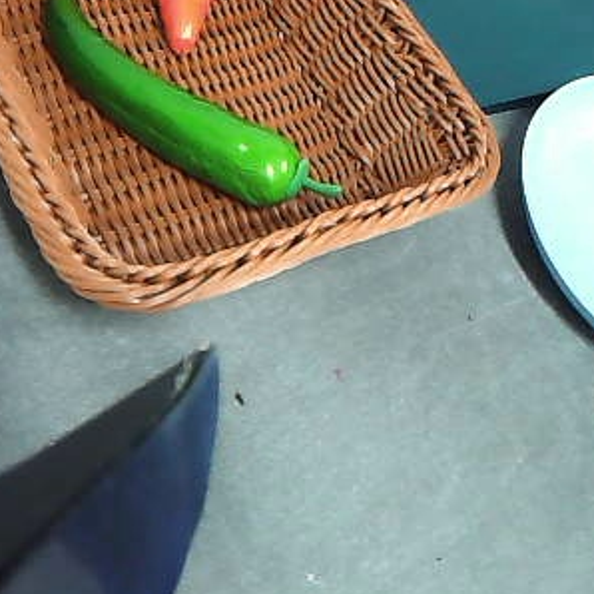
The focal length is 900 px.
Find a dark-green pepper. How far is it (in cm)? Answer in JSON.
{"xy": [238, 156], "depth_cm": 36.9}
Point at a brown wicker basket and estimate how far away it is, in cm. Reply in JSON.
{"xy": [313, 50], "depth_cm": 44.5}
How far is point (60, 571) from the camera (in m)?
0.084
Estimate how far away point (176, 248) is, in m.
0.372
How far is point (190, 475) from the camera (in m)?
0.115
